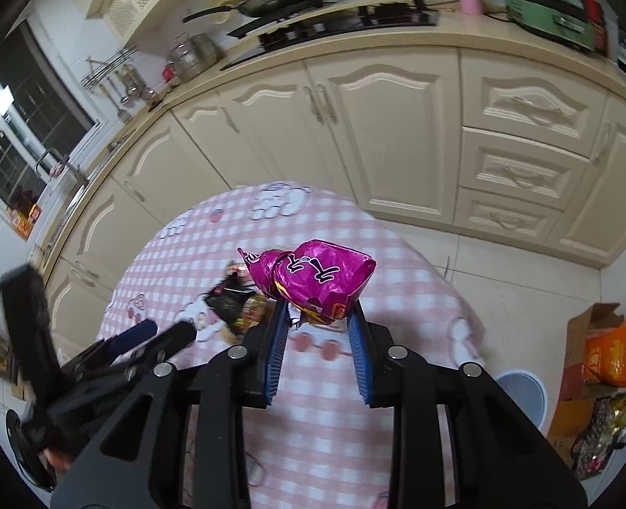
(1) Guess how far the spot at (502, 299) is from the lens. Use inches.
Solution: roughly 28.4 in
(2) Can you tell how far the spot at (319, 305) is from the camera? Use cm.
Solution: roughly 10.7 cm
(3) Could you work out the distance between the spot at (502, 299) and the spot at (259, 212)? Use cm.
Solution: roughly 89.4 cm
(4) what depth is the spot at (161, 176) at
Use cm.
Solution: roughly 101.3 cm
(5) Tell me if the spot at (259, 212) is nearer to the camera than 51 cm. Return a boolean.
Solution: true
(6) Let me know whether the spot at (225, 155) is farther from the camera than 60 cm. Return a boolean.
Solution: true
